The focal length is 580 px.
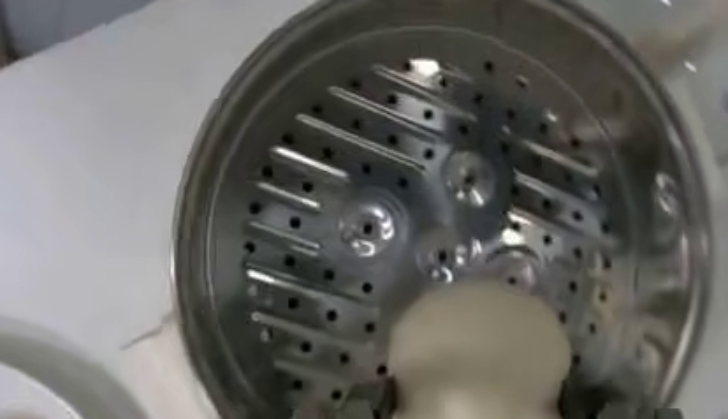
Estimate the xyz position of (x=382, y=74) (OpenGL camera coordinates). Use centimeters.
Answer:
(1.3, 8.2, -36.2)

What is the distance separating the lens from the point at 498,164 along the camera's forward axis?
1.214 ft

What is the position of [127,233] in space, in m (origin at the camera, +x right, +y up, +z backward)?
(-0.182, -0.020, -0.481)

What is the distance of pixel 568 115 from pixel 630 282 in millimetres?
119

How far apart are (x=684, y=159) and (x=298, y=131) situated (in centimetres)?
22.9

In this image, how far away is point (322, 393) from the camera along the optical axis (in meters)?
0.358

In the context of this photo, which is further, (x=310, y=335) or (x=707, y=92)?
(x=707, y=92)

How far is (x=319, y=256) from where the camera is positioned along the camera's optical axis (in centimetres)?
35.9

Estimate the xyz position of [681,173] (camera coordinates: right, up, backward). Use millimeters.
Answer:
(188, 22, -320)

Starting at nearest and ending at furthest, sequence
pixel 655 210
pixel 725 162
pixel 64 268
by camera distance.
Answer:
pixel 655 210 < pixel 64 268 < pixel 725 162

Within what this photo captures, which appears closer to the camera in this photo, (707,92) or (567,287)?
(567,287)

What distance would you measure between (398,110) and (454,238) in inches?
3.46

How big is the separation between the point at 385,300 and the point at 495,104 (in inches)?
5.66

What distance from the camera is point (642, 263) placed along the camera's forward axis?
355 millimetres

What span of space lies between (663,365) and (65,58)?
18.83 inches

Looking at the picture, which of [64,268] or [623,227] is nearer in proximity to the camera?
[623,227]

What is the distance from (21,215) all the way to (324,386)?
27.6cm

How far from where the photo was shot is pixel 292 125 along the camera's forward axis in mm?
351

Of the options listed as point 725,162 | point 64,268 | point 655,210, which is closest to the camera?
point 655,210

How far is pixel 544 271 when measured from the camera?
371mm

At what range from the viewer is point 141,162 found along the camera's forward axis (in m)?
0.485

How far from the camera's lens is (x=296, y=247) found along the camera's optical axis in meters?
0.356

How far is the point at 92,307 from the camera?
1.560 ft
